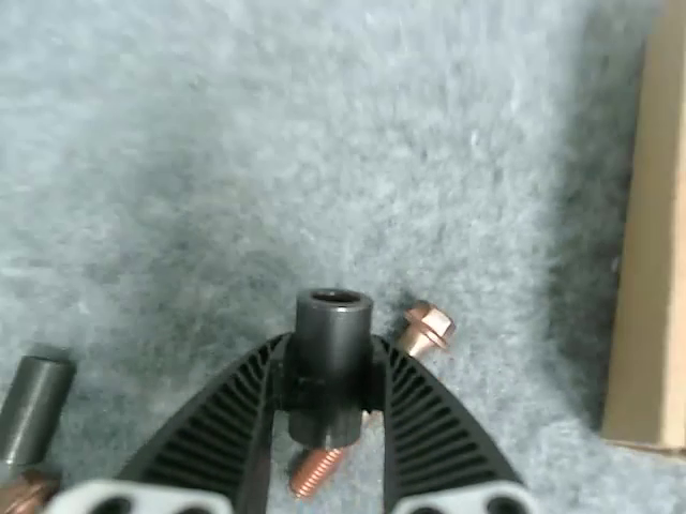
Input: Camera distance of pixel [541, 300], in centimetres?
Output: approximately 16.4 cm
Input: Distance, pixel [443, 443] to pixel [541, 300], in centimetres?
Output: approximately 9.2 cm
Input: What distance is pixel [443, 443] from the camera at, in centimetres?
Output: approximately 8.7 cm
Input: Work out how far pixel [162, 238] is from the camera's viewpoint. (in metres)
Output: approximately 0.186 m
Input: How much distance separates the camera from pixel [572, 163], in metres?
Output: approximately 0.176 m
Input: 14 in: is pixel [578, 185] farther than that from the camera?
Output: nope
